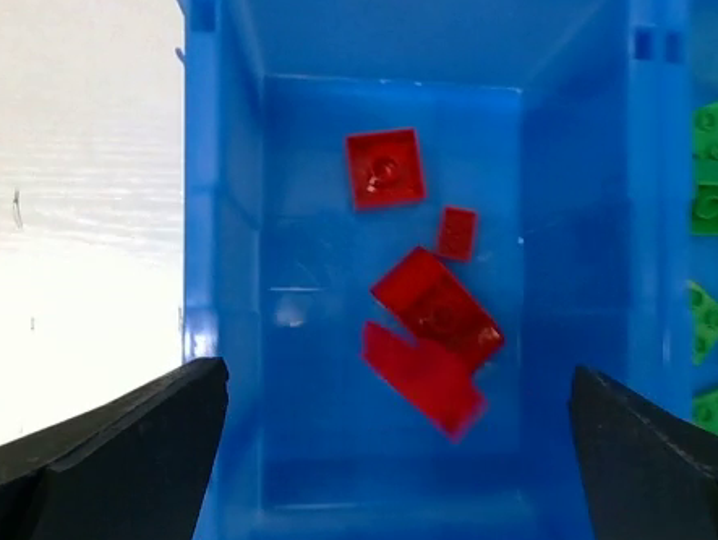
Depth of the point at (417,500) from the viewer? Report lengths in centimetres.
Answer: About 29.6 cm
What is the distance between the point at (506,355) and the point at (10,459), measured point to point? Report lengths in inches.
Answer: About 9.7 in
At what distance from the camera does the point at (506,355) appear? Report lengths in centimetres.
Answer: About 30.3 cm
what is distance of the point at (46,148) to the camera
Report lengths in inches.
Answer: About 11.9 in
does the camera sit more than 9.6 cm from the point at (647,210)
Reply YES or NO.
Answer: YES
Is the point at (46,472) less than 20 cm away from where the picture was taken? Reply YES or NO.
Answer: YES
